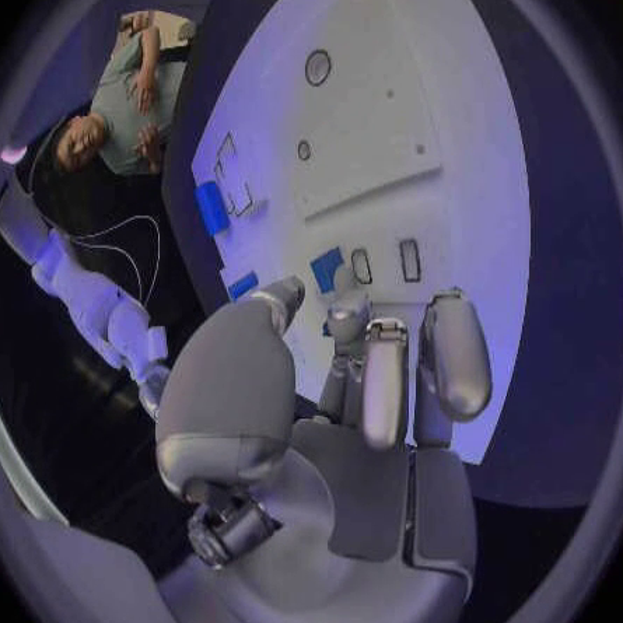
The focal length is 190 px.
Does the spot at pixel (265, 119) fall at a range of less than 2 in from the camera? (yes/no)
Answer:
No
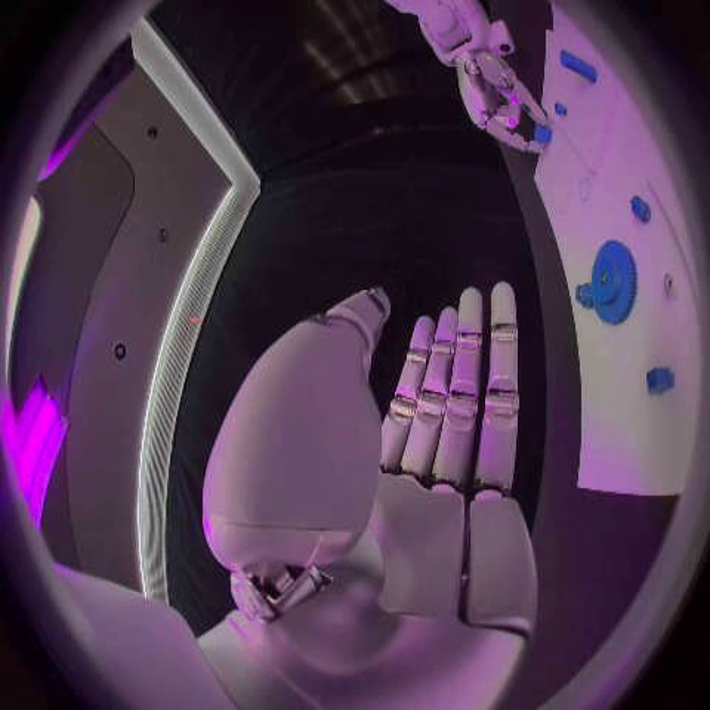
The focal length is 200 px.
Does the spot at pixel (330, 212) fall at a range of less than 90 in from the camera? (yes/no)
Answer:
Yes
